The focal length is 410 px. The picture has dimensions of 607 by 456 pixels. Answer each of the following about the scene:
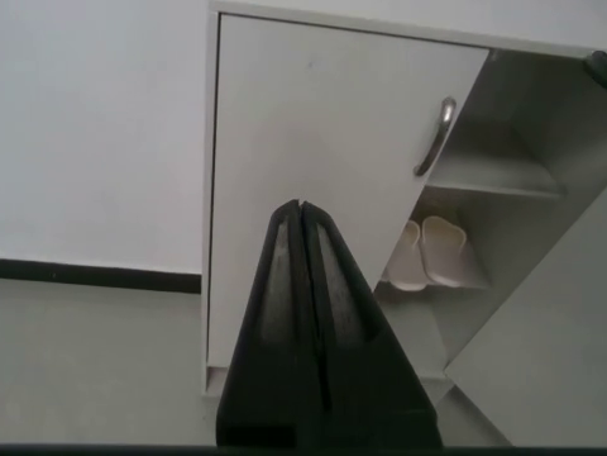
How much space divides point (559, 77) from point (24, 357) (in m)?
1.266

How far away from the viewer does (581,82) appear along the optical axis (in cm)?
69.3

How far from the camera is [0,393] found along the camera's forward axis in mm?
883

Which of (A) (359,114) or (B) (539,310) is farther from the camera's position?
(B) (539,310)

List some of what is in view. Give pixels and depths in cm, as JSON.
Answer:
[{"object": "higher white shelf", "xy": [496, 177], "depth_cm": 70.5}]

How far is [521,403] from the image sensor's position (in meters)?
0.837

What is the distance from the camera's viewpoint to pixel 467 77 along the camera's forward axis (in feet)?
1.498

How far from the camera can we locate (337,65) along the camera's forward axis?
428mm

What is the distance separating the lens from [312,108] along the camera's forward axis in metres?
0.458

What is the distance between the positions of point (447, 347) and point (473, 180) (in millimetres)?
496

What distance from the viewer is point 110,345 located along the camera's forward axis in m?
1.010

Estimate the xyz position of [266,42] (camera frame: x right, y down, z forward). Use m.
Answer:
(-0.037, -0.180, 0.401)

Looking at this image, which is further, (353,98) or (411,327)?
(411,327)

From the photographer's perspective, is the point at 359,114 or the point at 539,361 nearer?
the point at 359,114

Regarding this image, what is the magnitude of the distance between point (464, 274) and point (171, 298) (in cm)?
74.8

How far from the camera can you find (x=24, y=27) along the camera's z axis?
0.661 meters

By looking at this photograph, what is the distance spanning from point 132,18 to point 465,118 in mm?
632

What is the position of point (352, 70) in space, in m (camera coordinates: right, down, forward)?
(0.048, -0.163, 0.434)
